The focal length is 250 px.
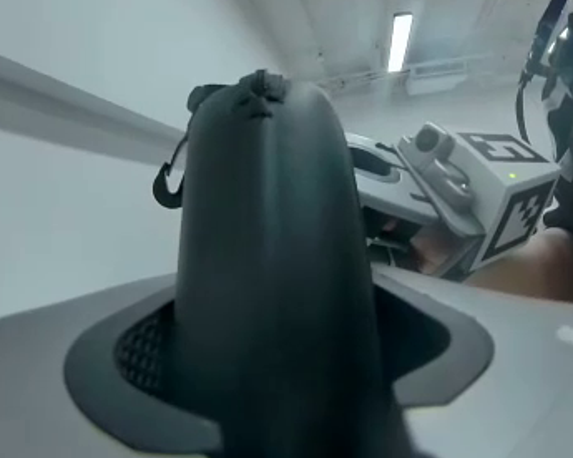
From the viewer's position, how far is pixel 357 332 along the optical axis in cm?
8.4

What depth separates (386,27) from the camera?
2.14 meters

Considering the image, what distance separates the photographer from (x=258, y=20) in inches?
73.64

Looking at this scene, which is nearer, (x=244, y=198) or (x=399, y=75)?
(x=244, y=198)

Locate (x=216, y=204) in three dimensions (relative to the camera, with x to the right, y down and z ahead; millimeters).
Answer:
(-23, -7, 83)

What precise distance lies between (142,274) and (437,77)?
4.16 m

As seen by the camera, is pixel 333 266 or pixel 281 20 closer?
pixel 333 266

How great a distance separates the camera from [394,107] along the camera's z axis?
3448 millimetres

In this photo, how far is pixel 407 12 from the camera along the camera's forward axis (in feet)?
5.82

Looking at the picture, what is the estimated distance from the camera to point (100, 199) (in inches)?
32.29

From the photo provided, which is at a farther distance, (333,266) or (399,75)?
(399,75)

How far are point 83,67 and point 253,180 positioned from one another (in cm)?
92.3

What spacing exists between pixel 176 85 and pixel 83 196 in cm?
65.1

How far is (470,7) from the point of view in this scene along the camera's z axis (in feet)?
5.53

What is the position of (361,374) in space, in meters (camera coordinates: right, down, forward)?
(0.024, 0.050, 0.082)

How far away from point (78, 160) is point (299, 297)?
997mm

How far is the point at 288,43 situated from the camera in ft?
7.91

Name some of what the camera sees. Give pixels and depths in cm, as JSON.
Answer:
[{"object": "case", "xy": [266, 292], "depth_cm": 7.8}]
